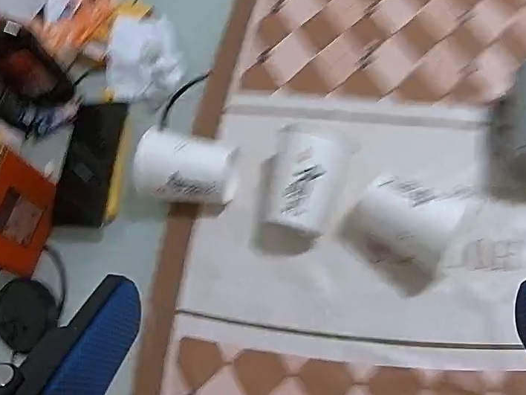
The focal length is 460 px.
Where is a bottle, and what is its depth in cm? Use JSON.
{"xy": [14, 50], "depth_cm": 44.0}
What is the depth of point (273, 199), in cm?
40.2
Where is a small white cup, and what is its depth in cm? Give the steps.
Pixel: (174, 165)
Edge pixels: (178, 201), (194, 138)
Apparent size = sqrt((194 - 178)^2 + (201 - 138)^2) = 65 px
Physical size: about 6.3 cm
Depth = focal length * physical size / apparent size = 460 * 6.3 / 65 = 44.6 cm
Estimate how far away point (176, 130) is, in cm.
50.4
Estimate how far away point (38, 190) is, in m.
0.42
